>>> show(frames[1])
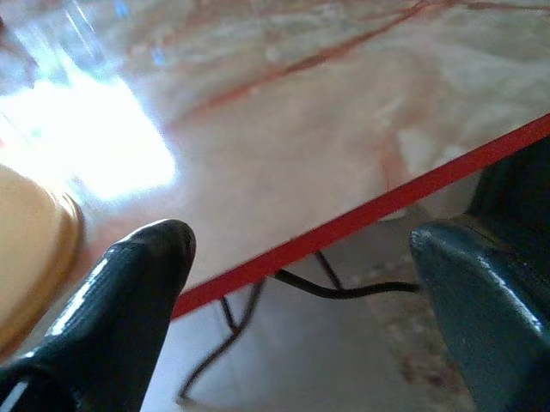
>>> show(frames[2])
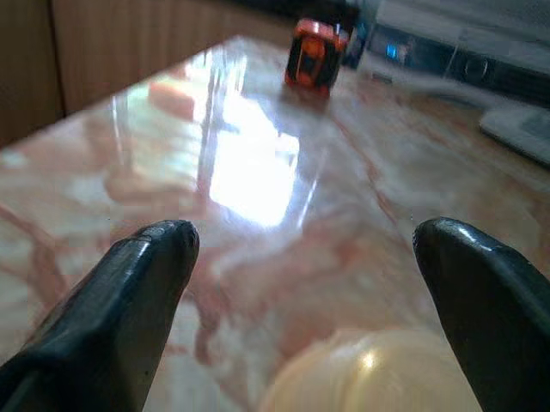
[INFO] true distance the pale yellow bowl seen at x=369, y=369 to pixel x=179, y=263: 15.5 cm
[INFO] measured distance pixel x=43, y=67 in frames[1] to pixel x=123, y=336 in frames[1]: 44.0 cm
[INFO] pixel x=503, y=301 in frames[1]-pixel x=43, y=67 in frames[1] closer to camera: pixel x=503, y=301 in frames[1]
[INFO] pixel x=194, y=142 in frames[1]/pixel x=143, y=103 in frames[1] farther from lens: pixel x=143, y=103 in frames[1]
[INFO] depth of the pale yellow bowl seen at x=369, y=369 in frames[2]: 19.6 cm
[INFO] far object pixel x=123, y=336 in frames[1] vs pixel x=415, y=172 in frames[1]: pixel x=415, y=172 in frames[1]
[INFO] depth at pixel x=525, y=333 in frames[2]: 6.2 cm
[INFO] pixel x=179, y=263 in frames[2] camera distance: 8.9 cm
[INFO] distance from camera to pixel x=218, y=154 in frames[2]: 34.6 cm
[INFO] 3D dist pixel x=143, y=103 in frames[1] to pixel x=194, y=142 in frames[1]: 8.5 cm
